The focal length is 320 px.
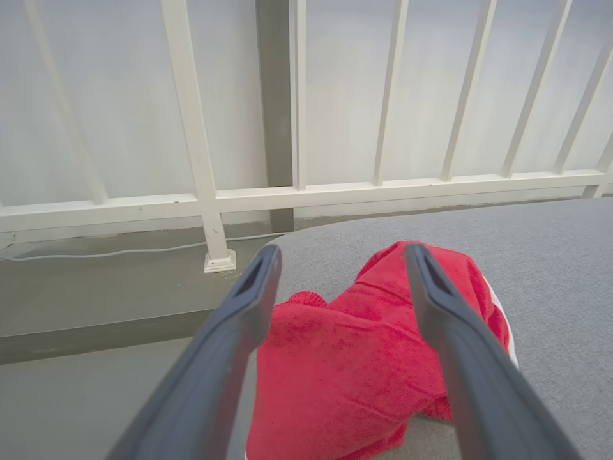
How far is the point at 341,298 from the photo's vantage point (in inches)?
8.47

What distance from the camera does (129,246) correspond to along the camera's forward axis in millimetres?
845

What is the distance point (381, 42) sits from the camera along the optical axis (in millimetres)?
779

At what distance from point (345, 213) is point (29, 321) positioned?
782 millimetres

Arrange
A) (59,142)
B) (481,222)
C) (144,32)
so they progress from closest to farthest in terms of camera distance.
(481,222) < (144,32) < (59,142)

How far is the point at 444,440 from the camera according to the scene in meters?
0.192

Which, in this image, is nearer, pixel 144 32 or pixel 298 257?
pixel 298 257

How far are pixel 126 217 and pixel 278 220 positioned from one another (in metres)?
0.390

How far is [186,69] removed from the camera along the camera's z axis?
540 mm

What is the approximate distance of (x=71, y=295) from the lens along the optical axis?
69.0cm

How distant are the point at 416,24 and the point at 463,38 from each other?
15.3 cm

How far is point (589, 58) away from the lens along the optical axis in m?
0.799

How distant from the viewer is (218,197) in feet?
2.209

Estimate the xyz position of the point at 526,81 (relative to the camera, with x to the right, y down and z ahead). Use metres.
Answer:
(0.669, -0.454, 0.890)

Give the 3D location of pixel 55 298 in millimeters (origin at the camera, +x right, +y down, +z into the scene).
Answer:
(-525, 142, 680)

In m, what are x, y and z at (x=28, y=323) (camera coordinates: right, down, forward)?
(-0.534, 0.180, 0.623)

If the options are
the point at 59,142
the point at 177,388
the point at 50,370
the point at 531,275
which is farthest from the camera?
the point at 59,142

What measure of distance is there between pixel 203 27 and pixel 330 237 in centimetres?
62.7

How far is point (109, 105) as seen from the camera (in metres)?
0.764

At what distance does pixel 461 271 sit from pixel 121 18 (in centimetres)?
83.6

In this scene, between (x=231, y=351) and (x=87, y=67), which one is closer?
(x=231, y=351)

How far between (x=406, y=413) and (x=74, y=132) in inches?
26.27

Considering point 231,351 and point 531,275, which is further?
point 531,275
